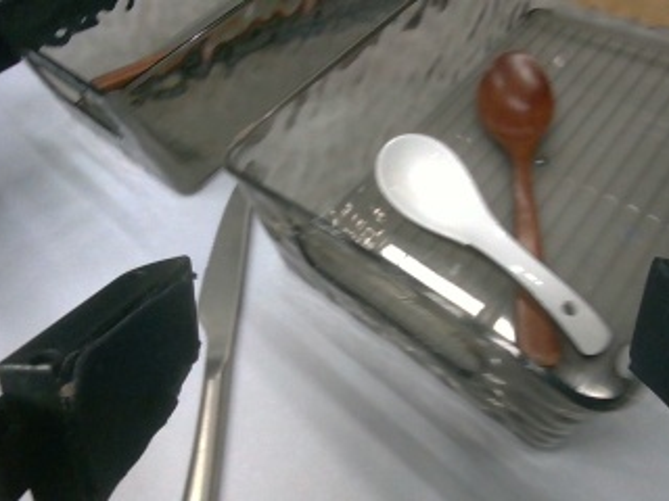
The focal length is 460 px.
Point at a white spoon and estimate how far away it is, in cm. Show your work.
Position in the image: (425, 180)
Edge pixels: (387, 142), (599, 354)
Size in the image = √((599 - 387)² + (354 - 142)²) = 300 px
Real size ≈ 13.4 cm
Depth = focal length · real size / size in the image = 460 · 13.4 / 300 = 20.5 cm
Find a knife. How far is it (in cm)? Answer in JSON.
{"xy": [224, 272], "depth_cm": 23.0}
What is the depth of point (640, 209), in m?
0.218
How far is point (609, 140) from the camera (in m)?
0.244
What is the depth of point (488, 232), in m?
0.208
